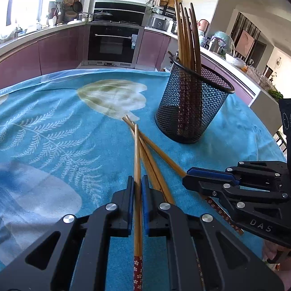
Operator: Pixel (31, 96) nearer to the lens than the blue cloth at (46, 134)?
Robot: no
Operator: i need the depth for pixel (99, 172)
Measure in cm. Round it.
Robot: Looks like 14 cm.
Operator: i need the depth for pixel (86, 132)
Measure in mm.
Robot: Approximately 162 mm.
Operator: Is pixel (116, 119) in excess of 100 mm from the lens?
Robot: yes
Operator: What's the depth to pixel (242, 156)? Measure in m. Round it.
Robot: 0.21 m.
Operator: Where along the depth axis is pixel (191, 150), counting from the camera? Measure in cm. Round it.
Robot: Estimated at 19 cm.
